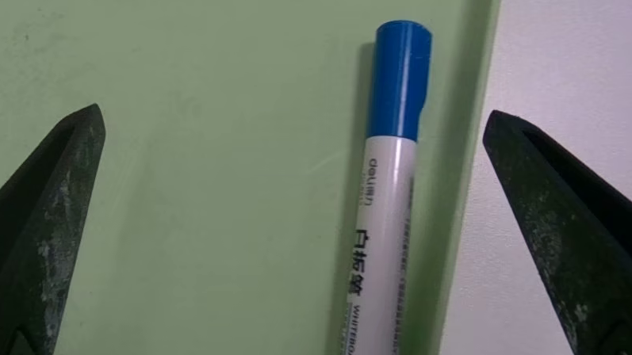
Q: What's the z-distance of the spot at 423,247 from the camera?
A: 164 mm
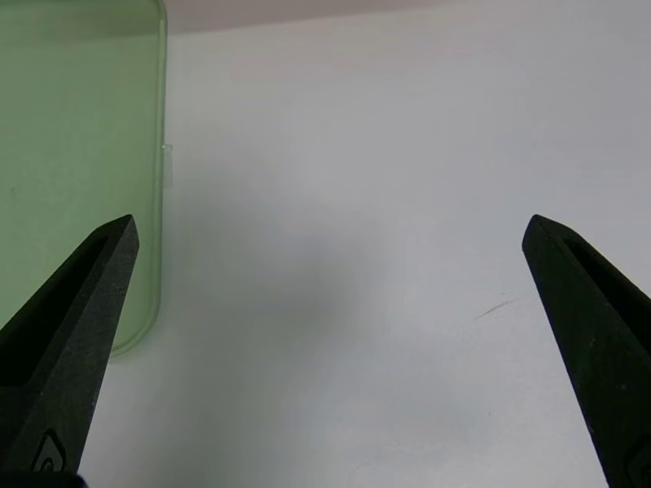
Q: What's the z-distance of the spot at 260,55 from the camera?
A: 351 mm
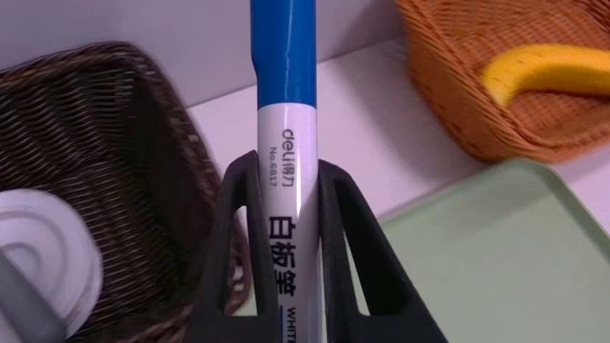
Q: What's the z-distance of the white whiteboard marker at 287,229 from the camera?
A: 110 mm
